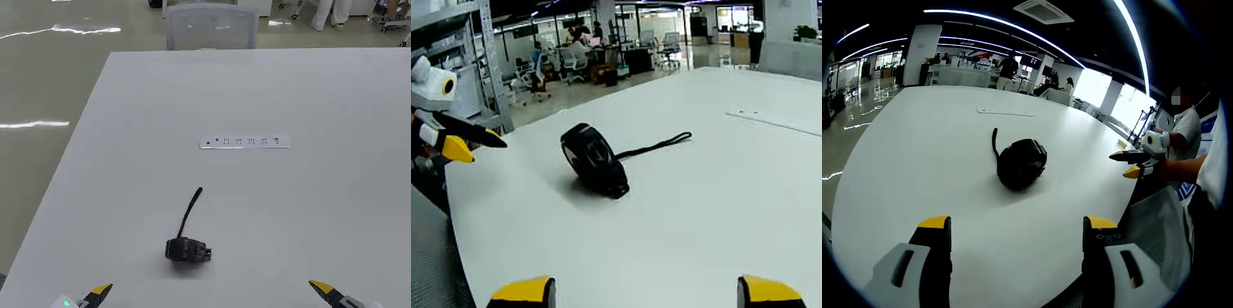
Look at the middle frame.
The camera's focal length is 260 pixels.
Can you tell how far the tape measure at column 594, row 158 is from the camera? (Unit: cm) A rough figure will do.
The tape measure at column 594, row 158 sits about 32 centimetres away.
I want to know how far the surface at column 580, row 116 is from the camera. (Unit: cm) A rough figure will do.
I'd say 69 centimetres.
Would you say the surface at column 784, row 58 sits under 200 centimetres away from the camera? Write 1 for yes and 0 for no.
1
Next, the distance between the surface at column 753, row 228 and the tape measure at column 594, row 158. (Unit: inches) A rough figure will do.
About 8 inches.
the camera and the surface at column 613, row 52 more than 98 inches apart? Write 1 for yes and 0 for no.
1
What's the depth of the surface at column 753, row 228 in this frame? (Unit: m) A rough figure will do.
It's about 0.23 metres away.
